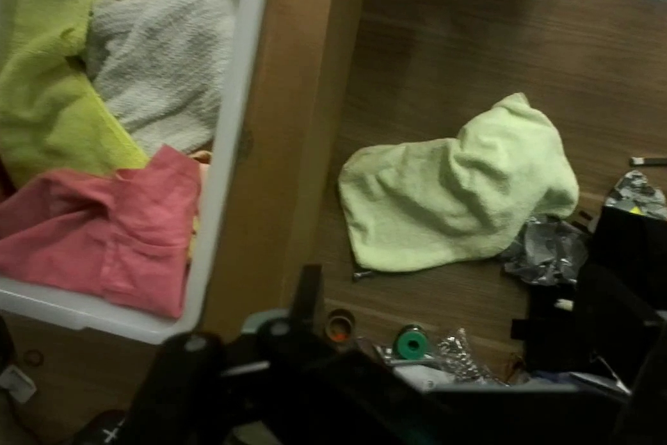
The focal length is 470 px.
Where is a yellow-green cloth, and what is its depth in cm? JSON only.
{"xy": [441, 196], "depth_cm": 68.1}
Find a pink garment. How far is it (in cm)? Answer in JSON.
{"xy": [86, 234], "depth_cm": 40.5}
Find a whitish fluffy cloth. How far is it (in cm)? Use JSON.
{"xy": [159, 36], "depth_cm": 36.2}
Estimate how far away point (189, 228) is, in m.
0.384
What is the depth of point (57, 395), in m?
0.832
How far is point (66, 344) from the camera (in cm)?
81.1
